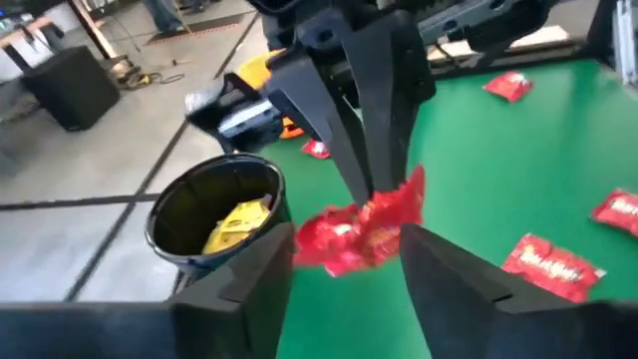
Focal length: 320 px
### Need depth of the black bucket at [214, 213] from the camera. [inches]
19.3 in, roughly.

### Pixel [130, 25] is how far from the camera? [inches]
Its depth is about 191.2 in.

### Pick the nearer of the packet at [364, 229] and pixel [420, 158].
The packet at [364, 229] is in front.

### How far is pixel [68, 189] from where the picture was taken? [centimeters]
Looks like 234.4 cm.

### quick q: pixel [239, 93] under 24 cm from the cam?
Yep.

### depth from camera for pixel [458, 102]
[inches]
25.9 in from the camera.

